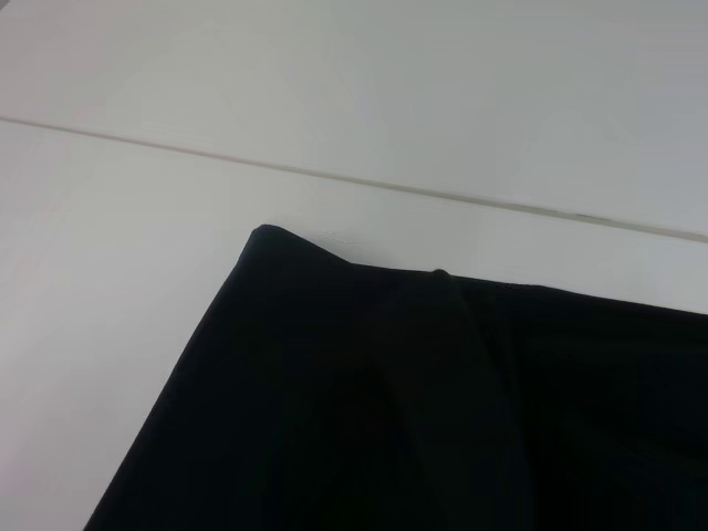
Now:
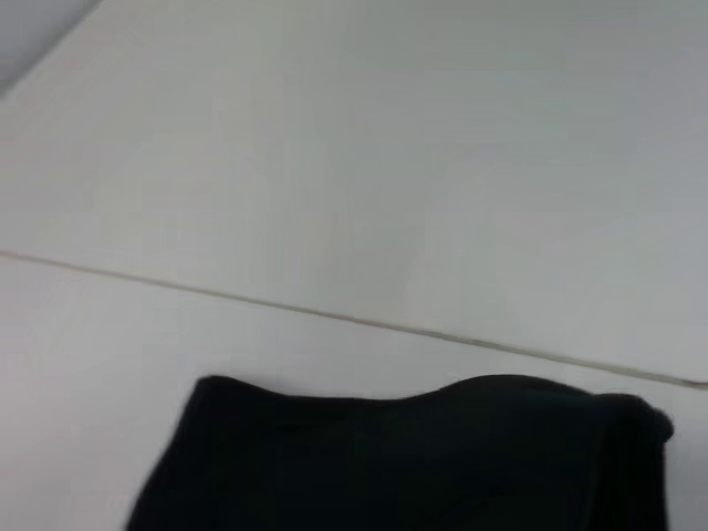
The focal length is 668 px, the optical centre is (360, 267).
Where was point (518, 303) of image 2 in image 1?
[639, 174]
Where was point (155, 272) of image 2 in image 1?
[217, 146]
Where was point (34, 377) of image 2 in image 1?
[90, 251]
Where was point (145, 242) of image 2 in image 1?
[205, 115]
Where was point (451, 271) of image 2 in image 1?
[556, 140]
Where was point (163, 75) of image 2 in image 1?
out of view
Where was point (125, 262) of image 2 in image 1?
[184, 135]
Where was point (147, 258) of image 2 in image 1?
[208, 131]
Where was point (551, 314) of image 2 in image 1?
[681, 186]
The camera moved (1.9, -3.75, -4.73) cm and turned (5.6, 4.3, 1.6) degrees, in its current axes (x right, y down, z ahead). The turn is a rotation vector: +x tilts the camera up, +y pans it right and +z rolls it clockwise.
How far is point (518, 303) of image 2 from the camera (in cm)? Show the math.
Same point in image 1: (639, 174)
Lens distortion: small
Without the rotation = (639, 174) rotated by (-5.6, -4.3, -1.6) degrees = (578, 235)
Disparity in y = 235 − 303 = -68 px
Pixels from centre = 235 − 267 = -32 px
Depth = (focal length × move down − pixels from centre × move ahead) ÷ disparity = (668 × (-3.75) − (-32) × (-4.73)) ÷ (-68) = (-2505 − 151.36) ÷ (-68) = -2656.36 ÷ (-68) = 39.1 cm
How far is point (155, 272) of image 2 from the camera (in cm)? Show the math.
Same point in image 1: (217, 146)
Lens distortion: small
Without the rotation = (217, 146) rotated by (-5.6, -4.3, -1.6) degrees = (163, 216)
Disparity in y = 216 − 272 = -56 px
Pixels from centre = 216 − 267 = -51 px
Depth = (focal length × move down − pixels from centre × move ahead) ÷ disparity = (668 × (-3.75) − (-51) × (-4.73)) ÷ (-56) = (-2505 − 241.23) ÷ (-56) = -2746.23 ÷ (-56) = 49.0 cm
